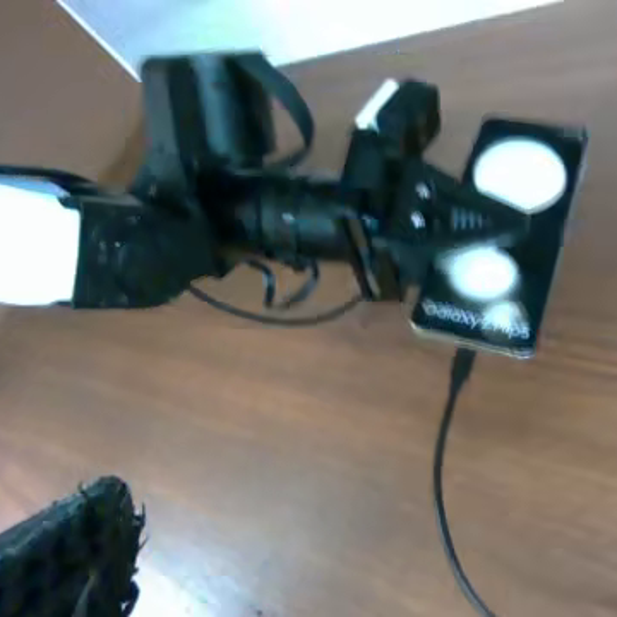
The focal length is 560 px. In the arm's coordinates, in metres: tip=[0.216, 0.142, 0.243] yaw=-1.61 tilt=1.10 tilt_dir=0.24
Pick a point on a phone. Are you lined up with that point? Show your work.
Phone: pixel (485, 292)
Where the gripper would land if lowered straight down: right of the picture
Offset right in the picture ~ -0.029 m
Offset up in the picture ~ 0.158 m
Picture right, in the arm's axes = (cos(yaw), sin(yaw)) = (cos(-1.61), sin(-1.61)) = (-0.039, -0.999)
Picture up, in the arm's axes = (-sin(yaw), cos(yaw)) = (0.999, -0.039)
Move = offset right * picture right + offset up * picture up = -0.029 * (-0.039, -0.999) + 0.158 * (0.999, -0.039) = (0.159, 0.023) m
New position = tip + move = (0.216, 0.142) + (0.159, 0.023) = (0.375, 0.165) m
Length of the move = sqrt(0.159**2 + 0.023**2) = 0.161 m
Lined up (within 0.02 m)? 0.161 >= 0.02, so no
